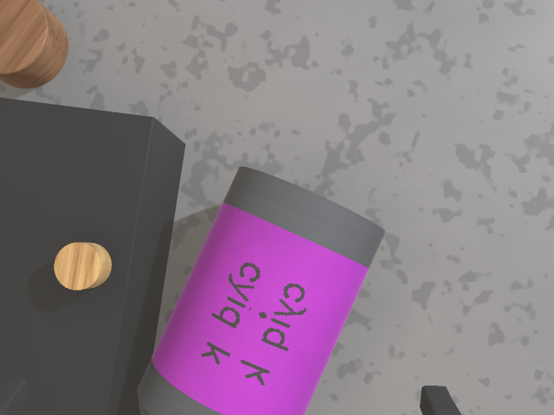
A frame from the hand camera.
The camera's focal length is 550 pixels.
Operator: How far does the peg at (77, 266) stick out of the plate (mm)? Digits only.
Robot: 10
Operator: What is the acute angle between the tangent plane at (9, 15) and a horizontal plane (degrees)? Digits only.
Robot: 0
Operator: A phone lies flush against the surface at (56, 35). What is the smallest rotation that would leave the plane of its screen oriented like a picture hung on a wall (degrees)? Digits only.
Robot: 0
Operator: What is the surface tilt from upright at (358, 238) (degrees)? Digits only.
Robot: 47
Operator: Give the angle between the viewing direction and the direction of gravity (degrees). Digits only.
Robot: 5
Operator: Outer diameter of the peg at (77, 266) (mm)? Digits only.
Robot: 16
